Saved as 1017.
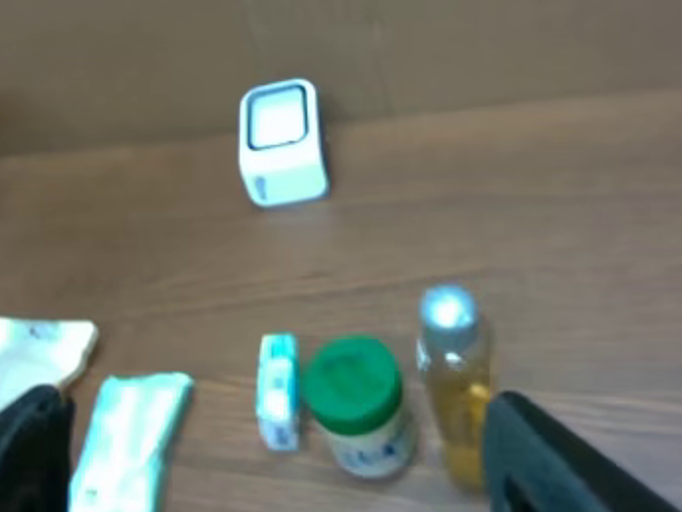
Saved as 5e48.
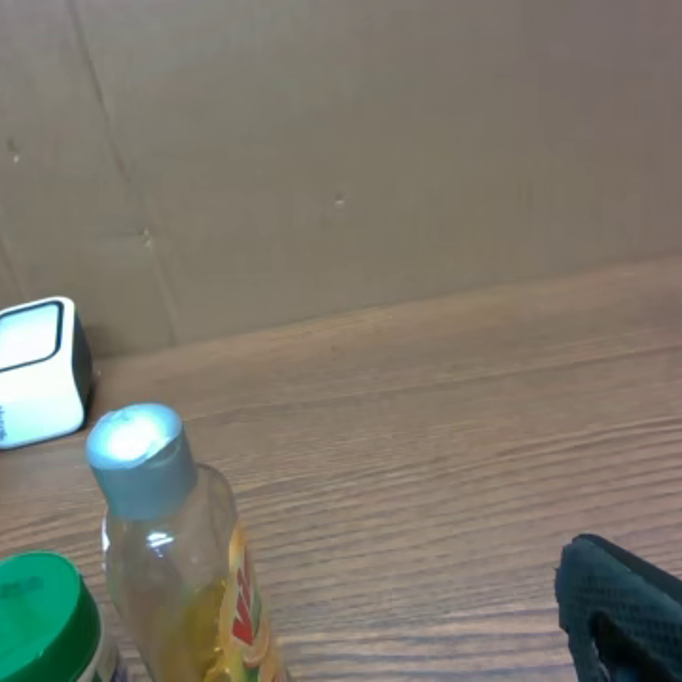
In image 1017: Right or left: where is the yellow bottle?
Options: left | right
right
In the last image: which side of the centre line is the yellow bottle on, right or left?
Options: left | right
left
